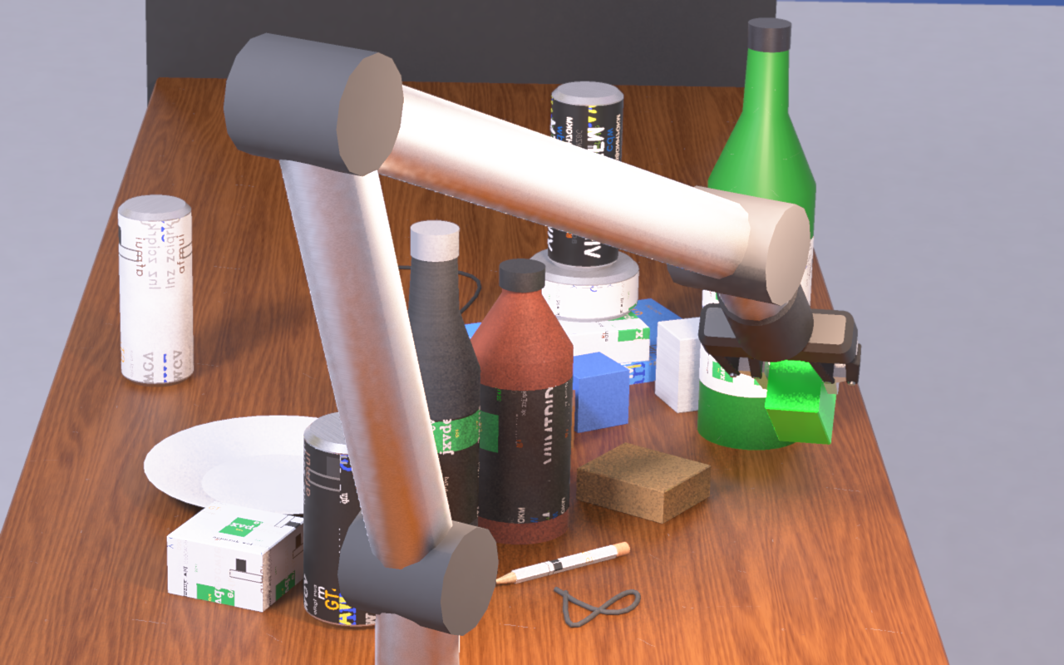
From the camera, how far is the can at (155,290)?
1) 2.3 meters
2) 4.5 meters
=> 1
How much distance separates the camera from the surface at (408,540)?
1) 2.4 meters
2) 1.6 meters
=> 2
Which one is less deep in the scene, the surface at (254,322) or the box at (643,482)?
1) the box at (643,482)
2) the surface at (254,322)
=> 1
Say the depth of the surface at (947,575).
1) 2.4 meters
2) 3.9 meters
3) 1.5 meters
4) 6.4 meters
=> 2
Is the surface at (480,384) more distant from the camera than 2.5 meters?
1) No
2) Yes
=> 1
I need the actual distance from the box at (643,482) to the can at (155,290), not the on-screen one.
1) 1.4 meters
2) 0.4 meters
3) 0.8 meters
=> 2
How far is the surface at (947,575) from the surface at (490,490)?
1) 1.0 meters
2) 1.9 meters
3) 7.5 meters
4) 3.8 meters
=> 2
